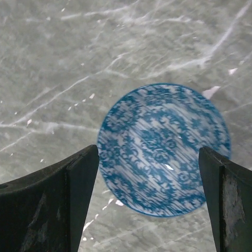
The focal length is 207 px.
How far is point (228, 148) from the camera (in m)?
0.180
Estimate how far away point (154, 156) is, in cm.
22.9
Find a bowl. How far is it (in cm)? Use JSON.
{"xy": [148, 154], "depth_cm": 22.8}
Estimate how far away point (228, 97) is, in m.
0.235
